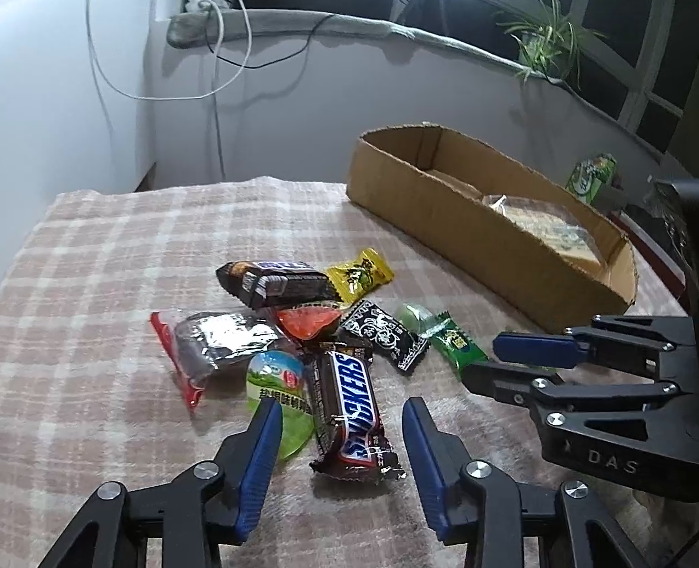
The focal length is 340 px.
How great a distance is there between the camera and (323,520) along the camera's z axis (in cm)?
11.6

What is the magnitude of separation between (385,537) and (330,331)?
0.349 ft

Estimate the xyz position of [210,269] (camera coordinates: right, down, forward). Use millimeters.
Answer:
(-94, -12, 218)

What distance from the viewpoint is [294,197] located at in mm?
300

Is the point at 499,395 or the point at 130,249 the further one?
the point at 130,249

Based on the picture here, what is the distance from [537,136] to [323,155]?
0.565m

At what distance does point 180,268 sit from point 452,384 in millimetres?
193

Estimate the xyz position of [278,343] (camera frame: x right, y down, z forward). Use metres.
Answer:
(-0.034, 0.029, 0.160)

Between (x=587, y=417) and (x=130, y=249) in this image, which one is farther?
(x=130, y=249)

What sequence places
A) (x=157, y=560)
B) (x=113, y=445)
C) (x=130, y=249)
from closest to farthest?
(x=157, y=560) < (x=113, y=445) < (x=130, y=249)

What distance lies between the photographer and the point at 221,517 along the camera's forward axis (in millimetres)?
59

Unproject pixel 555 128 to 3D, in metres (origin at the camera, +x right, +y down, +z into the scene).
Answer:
(0.554, -0.436, 0.723)

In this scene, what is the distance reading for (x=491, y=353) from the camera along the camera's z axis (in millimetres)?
204

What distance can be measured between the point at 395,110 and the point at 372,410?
681 mm

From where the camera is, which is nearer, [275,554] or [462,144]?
[275,554]

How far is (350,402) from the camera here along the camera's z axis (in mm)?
142

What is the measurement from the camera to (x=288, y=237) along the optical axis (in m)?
0.254

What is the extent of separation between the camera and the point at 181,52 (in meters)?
0.480

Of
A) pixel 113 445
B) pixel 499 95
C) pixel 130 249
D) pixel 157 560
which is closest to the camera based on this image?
pixel 157 560

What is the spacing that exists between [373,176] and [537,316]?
17.2 cm

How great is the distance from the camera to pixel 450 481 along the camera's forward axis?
70 mm

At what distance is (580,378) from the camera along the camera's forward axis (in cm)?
19.7

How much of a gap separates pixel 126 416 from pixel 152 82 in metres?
0.663
